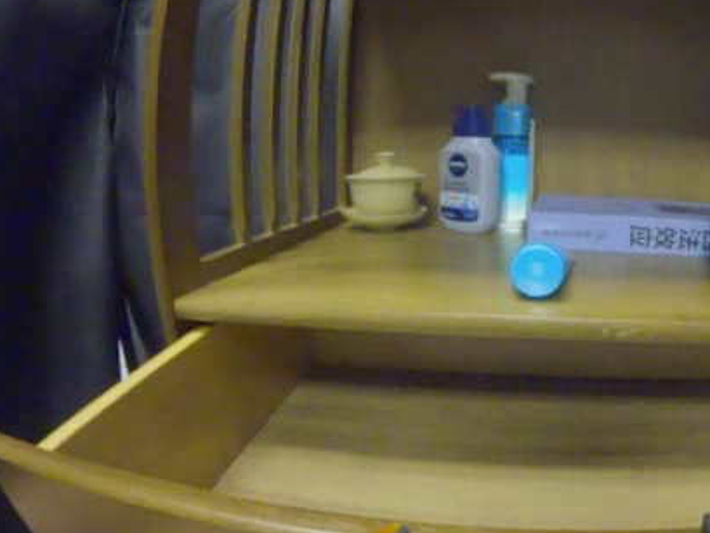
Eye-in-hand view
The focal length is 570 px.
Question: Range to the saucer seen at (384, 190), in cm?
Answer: About 56.8 centimetres.

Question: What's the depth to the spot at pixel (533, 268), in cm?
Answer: 31.5 centimetres.

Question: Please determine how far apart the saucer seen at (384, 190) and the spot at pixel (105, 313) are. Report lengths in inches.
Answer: Straight line: 18.3 inches.

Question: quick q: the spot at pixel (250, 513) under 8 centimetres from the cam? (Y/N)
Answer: N

